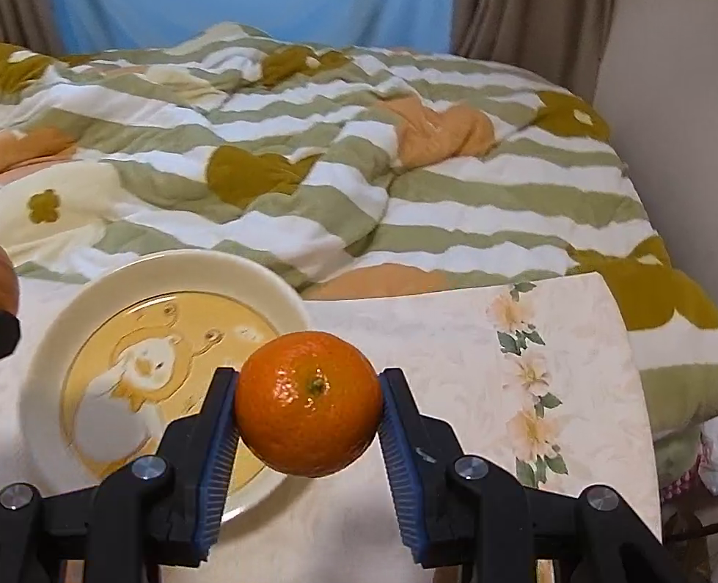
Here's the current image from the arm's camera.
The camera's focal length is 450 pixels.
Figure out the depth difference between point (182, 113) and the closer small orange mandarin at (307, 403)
0.682 meters
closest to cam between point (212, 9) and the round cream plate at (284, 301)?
The round cream plate at (284, 301)
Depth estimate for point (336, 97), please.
0.870 meters
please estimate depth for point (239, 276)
0.308 meters
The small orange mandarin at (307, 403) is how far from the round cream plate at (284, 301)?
0.199 meters
